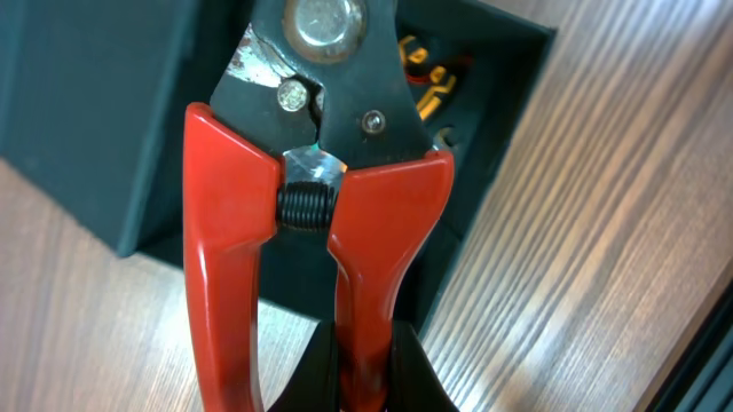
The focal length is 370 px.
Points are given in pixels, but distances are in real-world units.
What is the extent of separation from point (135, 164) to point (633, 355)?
0.39 m

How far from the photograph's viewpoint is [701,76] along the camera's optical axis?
25.6cm

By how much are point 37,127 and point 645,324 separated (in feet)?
1.56

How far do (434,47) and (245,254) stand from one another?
22.6 cm

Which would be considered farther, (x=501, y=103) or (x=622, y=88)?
(x=622, y=88)

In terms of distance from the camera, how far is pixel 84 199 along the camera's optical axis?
228 mm

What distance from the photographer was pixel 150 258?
0.22 metres

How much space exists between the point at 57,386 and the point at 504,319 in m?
0.39

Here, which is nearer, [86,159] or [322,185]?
[322,185]

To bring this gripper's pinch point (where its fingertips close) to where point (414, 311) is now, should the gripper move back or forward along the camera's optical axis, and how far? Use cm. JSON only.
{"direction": "forward", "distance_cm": 14.7}

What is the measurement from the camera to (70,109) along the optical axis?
23.4 centimetres

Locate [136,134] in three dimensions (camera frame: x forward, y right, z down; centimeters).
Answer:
(20.3, -12.7, -4.0)

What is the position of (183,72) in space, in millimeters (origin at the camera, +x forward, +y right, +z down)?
(201, -100, -73)

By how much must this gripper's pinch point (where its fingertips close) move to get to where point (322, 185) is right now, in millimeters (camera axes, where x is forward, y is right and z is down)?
(-21, -8, -38)

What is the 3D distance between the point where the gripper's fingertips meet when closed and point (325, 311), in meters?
0.14

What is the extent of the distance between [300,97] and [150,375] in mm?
351

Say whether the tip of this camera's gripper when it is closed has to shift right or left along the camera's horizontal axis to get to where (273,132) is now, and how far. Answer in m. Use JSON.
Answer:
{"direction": "left", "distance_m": 0.017}

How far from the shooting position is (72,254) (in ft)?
1.00

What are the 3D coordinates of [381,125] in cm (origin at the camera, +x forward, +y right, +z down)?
(7.2, 0.3, -1.6)

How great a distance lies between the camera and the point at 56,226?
300mm

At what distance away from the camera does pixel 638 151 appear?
26.8 cm

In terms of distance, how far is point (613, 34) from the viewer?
254mm

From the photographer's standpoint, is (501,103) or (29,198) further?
(29,198)

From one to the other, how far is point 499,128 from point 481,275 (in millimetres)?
128

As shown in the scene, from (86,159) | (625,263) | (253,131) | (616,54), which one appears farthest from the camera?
(625,263)

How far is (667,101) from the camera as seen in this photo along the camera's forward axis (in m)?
0.26

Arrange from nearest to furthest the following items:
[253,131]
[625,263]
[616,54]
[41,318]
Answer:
[253,131] < [616,54] < [625,263] < [41,318]
